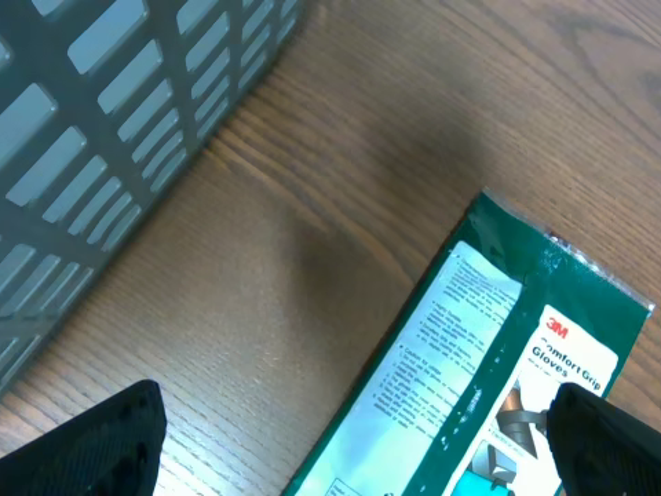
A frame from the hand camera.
Input: Point column 550, row 290 — depth (centimetres)?
Output: 28.4 cm
Input: Figure out the depth difference between point column 635, row 98 and the closer point column 515, row 284
(Unit: centimetres)
Output: 5.7 cm
Input: How far into the scene is point column 237, row 119, counting from the camera (centimetres)?
Output: 29.4 cm
Input: At what distance from the camera does point column 81, row 262 appear (centimetres)?
Output: 19.6 cm
Input: Distance from camera to point column 601, row 353: does it exceed 40 cm? Write 1 for yes and 0 for no.
Output: 0
Input: From where this photo was taken, how far away is point column 280, row 160 (centimetres)?
Output: 29.1 cm
